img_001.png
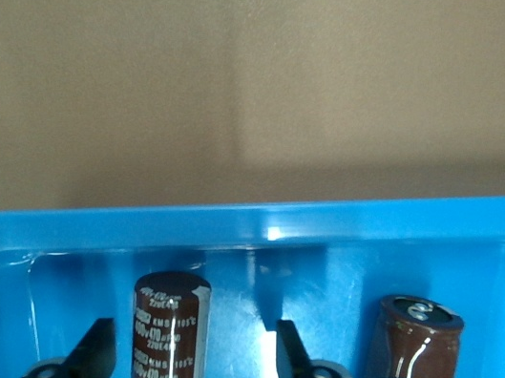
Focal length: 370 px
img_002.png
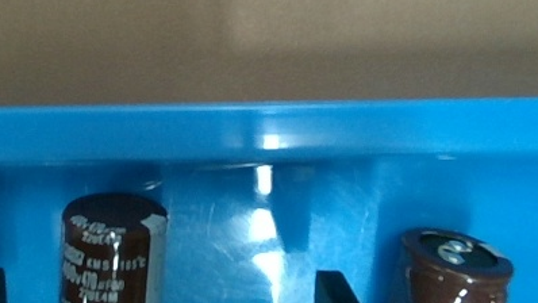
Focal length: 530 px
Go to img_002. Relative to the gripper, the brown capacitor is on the left.
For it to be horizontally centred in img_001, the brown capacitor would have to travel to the right.
